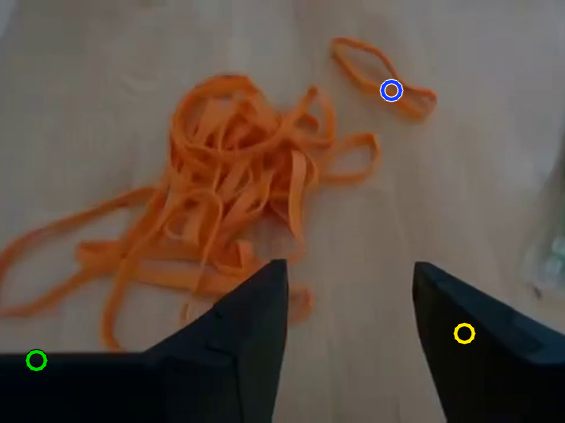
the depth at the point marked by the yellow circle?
70 mm
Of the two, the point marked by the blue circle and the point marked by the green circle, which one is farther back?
the point marked by the blue circle
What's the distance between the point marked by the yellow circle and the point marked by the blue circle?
183 mm
